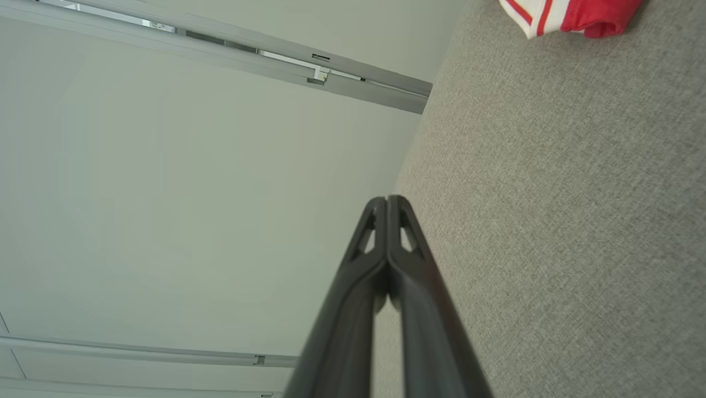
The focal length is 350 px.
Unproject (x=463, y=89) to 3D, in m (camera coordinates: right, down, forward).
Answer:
(0.080, -0.079, 0.248)

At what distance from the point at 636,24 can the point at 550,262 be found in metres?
0.105

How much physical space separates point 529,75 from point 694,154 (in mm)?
94

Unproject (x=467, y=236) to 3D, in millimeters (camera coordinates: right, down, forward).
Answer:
(72, 24, 218)

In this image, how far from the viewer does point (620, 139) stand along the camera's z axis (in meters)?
0.130

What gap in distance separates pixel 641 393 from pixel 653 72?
0.115 meters

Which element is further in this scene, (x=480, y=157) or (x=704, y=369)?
(x=480, y=157)

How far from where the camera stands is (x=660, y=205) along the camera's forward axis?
0.378 feet

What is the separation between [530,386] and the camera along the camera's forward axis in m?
0.161

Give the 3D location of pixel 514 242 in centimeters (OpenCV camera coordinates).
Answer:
(8.4, 2.3, 17.9)

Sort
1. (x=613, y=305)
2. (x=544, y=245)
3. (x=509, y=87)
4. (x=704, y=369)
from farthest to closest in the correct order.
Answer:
(x=509, y=87) > (x=544, y=245) > (x=613, y=305) > (x=704, y=369)

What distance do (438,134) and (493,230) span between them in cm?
10.4

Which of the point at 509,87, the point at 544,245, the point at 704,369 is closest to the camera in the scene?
the point at 704,369

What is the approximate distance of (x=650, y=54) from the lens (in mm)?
121

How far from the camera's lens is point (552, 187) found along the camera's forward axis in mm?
160

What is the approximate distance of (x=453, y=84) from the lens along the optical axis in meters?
0.264

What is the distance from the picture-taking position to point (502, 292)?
0.605 ft

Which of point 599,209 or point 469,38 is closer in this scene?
point 599,209

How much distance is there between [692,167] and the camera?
107 millimetres

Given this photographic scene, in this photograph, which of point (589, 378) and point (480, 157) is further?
point (480, 157)

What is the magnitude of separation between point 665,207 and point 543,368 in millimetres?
87

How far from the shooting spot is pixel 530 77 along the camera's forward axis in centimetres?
18.1

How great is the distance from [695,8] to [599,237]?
0.290 feet
